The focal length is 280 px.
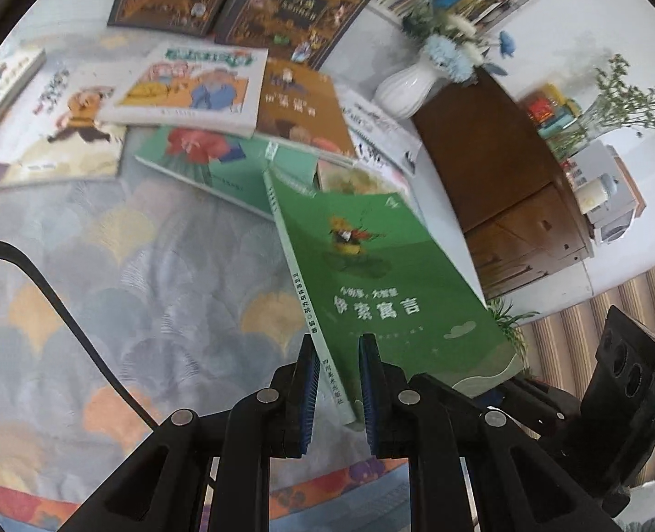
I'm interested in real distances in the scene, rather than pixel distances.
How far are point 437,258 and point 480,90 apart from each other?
0.47 metres

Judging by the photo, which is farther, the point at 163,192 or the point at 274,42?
the point at 274,42

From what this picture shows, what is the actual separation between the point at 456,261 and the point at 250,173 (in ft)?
1.16

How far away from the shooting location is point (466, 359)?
0.17 meters

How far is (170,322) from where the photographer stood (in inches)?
6.81

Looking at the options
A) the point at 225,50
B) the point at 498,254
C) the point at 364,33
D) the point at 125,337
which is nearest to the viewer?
the point at 125,337

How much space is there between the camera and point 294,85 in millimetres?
341

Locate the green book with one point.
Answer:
[388,284]

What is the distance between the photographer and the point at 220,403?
169 mm

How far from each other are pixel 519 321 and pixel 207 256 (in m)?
1.77

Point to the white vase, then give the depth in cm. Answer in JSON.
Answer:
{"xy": [411, 87], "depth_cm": 44.6}

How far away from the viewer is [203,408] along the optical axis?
0.529 ft

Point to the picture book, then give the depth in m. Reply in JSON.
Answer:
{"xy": [232, 165], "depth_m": 0.234}

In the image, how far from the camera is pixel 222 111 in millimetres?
233

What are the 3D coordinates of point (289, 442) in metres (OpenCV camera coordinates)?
(-0.011, 0.047, 0.064)

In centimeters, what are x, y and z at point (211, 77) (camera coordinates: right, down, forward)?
(-13.7, -21.8, 25.5)

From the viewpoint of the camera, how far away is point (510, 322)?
4.723 feet

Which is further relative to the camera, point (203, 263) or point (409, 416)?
point (203, 263)

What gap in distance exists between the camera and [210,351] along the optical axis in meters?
0.18

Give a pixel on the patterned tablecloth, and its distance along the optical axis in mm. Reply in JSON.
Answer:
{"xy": [113, 284], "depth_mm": 157}

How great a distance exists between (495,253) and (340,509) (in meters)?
0.68
